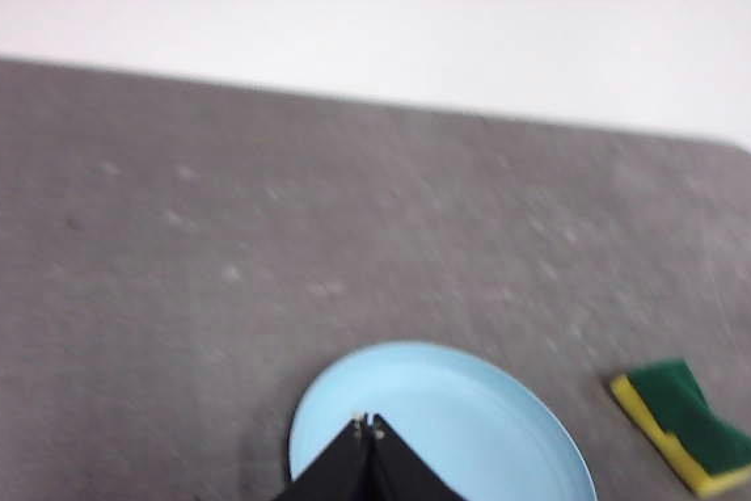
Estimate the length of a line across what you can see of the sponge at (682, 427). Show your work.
True span: about 5.0 cm
Edges: (658, 450), (708, 404)
Apparent span = sqrt((708 - 658)^2 + (450 - 404)^2) = 68 px
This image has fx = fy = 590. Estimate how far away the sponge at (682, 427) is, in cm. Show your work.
Depth = focal length * true span / apparent span = 590 * 5.0 / 68 = 43.4 cm
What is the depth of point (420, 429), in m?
0.42
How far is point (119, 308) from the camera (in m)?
0.42
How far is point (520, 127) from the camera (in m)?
0.86
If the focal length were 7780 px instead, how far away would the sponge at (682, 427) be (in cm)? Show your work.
Depth = focal length * true span / apparent span = 7780 * 5.0 / 68 = 572.1 cm
